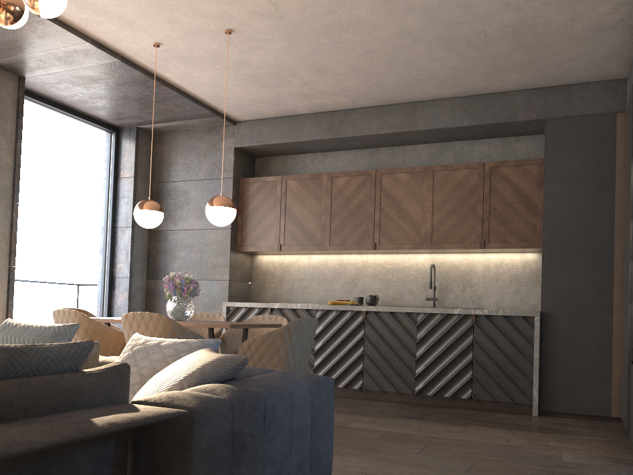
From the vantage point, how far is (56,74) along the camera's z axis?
573cm

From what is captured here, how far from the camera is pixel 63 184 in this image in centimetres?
656

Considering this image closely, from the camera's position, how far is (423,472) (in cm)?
318

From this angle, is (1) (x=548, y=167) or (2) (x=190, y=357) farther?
(1) (x=548, y=167)

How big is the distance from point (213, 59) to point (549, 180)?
10.6ft

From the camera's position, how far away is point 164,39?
5024 mm

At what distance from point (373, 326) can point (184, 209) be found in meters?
2.80

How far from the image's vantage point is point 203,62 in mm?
5439

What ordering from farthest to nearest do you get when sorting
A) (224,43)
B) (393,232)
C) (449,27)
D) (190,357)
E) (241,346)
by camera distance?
(393,232), (224,43), (449,27), (241,346), (190,357)

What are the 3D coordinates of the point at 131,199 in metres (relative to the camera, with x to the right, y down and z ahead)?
(-2.19, -0.44, 7.12)

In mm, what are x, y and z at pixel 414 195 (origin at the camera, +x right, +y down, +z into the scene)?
(1019, -430, 6187)

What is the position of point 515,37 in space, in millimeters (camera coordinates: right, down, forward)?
(1544, -1545, 4718)

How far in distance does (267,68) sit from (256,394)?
401 centimetres

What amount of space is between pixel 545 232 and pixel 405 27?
2.25 m

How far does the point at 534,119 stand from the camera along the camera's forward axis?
565 centimetres

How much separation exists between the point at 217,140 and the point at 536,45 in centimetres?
372

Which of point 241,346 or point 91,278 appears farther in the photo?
point 91,278

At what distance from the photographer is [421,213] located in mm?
6122

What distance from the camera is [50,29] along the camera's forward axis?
15.8 feet

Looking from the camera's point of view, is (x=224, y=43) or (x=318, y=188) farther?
(x=318, y=188)

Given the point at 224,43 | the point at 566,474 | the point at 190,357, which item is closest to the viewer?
the point at 190,357

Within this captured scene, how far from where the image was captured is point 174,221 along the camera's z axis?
7237 millimetres

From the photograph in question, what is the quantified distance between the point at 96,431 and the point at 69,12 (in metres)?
4.11
